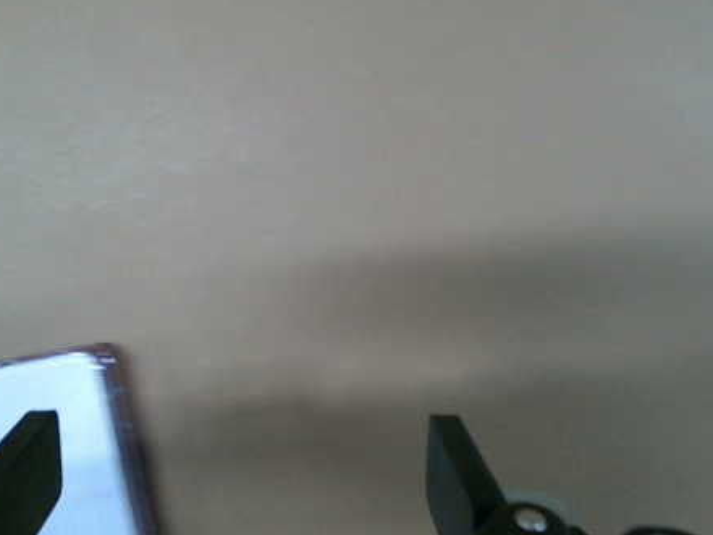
Estimate how far the phone at [88, 435] sits to the left or right of the gripper tips.
[1] right by 6.2 cm [2] left by 6.2 cm
2
End effector frame, image vertical: up or down toward the phone at [88, 435]?
[1] up [2] down
2
What advance is still needed to bring the fingertips level with the phone at [88, 435]?
[1] 5.6 cm [2] 24.7 cm [3] 9.2 cm [4] 15.1 cm
1
